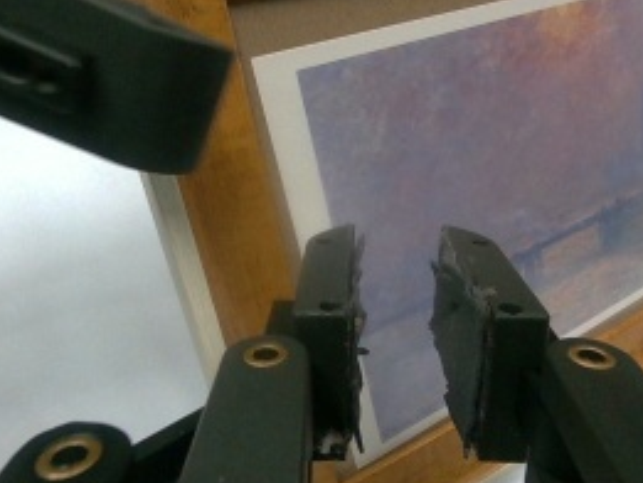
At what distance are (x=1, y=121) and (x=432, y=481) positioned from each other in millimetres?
401

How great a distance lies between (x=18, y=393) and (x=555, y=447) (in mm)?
234

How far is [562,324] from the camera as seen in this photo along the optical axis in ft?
0.677

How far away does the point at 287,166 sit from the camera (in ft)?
0.402

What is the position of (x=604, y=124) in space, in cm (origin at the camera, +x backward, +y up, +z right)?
(-18.7, 4.2, 10.1)

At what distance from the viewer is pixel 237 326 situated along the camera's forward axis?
0.385ft

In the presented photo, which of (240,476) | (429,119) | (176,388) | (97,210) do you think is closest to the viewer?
(240,476)

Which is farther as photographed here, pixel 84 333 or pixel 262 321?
pixel 84 333

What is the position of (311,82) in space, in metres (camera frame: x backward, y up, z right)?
(-0.120, 0.035, -0.002)

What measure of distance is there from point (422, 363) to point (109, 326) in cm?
16.1

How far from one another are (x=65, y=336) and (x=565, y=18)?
24.6cm

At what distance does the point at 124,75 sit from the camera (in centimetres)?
9.3

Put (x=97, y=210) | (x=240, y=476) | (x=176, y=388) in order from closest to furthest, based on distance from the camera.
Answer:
(x=240, y=476) → (x=176, y=388) → (x=97, y=210)

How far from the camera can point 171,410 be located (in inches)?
8.89

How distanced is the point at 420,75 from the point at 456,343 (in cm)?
8.2

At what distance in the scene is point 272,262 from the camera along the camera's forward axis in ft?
0.397

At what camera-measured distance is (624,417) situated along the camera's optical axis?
57 mm

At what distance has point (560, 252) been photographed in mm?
194

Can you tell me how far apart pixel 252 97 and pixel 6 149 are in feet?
1.131

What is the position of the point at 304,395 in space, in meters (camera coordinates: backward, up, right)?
(-0.062, -0.018, -0.002)

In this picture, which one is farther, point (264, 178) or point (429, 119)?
point (429, 119)

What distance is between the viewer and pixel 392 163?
148 mm

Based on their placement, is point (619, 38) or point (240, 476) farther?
point (619, 38)
